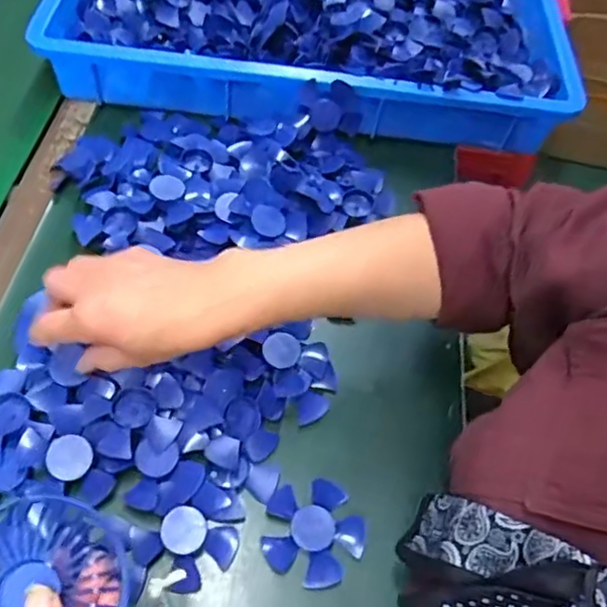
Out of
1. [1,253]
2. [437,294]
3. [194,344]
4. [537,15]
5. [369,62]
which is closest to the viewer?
[194,344]

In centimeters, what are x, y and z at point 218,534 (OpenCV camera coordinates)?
(-6.0, 16.1, 43.8)

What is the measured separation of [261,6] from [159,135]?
192 mm

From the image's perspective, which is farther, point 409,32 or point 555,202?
point 409,32

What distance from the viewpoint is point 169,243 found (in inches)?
21.39

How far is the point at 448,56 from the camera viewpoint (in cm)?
69.7

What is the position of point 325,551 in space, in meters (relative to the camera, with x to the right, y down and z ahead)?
(0.015, 0.173, 0.438)

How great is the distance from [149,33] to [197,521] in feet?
1.74

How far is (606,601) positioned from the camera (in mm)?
239

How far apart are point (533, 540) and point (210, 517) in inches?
9.26

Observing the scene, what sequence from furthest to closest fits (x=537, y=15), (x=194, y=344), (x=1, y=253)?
(x=537, y=15) → (x=1, y=253) → (x=194, y=344)

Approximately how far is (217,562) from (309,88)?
17.95 inches

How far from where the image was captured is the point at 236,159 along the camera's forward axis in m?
0.62

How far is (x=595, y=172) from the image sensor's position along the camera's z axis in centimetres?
196.4

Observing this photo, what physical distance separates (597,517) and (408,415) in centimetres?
23.7

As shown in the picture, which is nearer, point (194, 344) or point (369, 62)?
point (194, 344)

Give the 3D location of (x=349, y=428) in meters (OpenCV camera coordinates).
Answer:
(0.037, 0.101, 0.509)

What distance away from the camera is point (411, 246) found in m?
0.43

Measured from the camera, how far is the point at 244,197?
0.57 metres

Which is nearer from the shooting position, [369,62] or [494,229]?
[494,229]

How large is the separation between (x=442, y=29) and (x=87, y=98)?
0.41 meters

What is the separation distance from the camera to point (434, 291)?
43.6 centimetres

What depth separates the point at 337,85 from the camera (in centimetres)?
63.7
